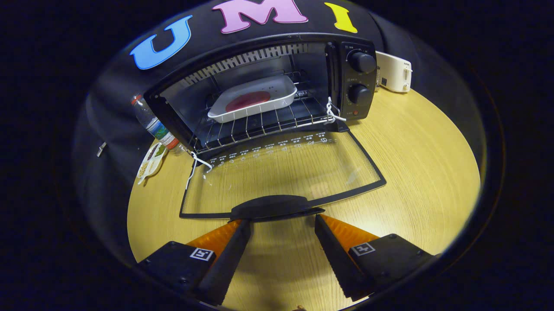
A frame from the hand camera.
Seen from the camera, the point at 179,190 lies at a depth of 23 cm.
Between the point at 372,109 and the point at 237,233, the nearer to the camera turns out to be the point at 237,233.
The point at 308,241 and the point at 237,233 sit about 9 cm from each other.
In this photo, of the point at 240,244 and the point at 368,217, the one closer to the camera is the point at 240,244.
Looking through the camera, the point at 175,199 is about 21 cm away.
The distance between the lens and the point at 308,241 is 14 cm.
